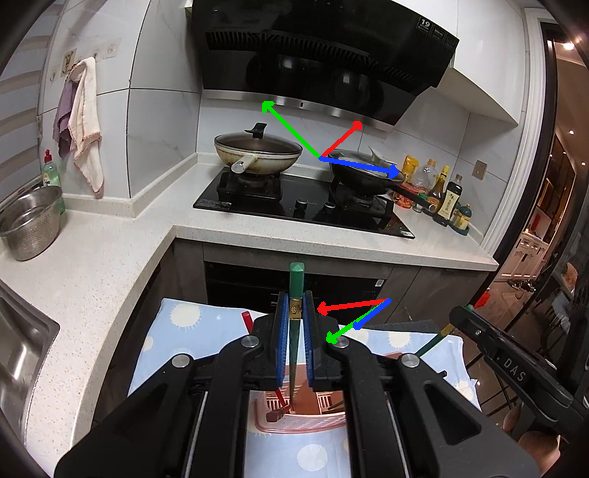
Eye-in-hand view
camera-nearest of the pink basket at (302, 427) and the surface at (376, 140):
pink basket at (302, 427)
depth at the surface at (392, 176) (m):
0.787
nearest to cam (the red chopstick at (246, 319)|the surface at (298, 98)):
red chopstick at (246, 319)
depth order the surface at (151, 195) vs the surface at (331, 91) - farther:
surface at (331, 91)
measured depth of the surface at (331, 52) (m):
0.593
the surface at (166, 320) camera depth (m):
0.367
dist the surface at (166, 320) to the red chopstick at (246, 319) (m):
0.284
